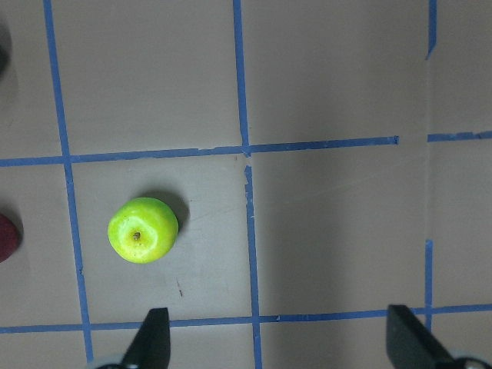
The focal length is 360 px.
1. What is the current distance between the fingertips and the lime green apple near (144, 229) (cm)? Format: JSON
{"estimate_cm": 29.4}
